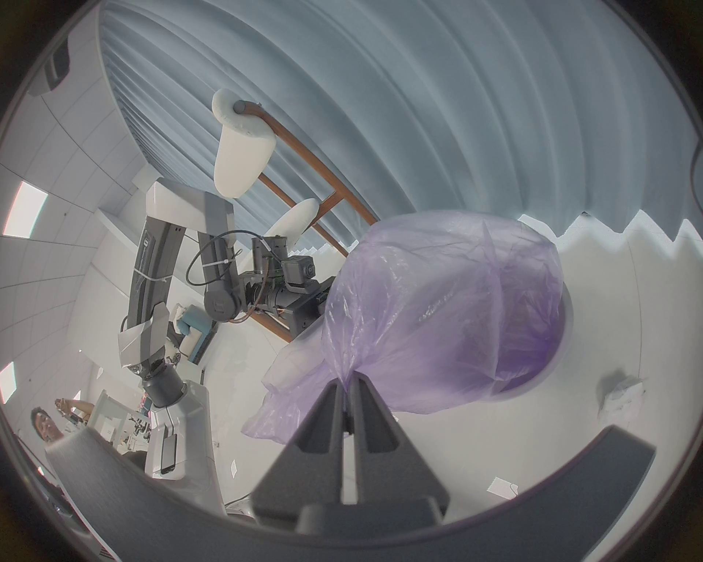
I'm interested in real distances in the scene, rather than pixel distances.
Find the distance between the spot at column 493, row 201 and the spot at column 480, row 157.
Approximately 12.6 cm

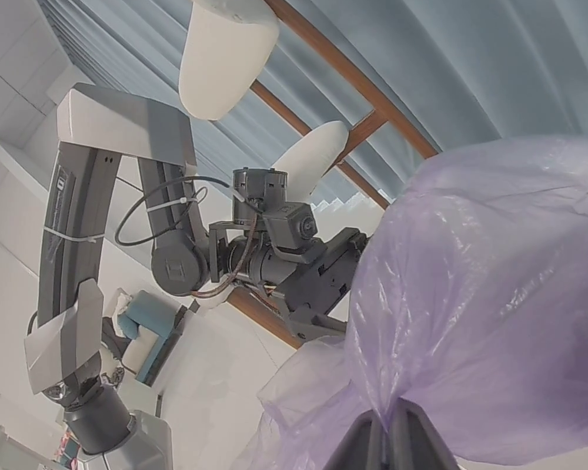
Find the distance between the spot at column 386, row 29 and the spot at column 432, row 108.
Approximately 19.0 cm

